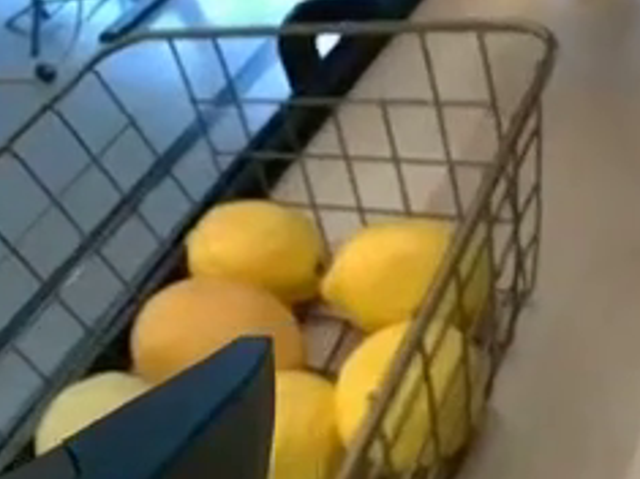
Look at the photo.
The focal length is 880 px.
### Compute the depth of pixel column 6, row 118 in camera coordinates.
approximately 2.69 m

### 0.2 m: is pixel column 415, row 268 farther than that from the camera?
yes

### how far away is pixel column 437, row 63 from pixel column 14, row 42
approximately 2.87 m

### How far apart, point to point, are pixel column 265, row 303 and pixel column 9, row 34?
approximately 3.11 m

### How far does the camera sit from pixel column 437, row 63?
approximately 0.55 m

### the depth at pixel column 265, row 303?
approximately 0.37 m

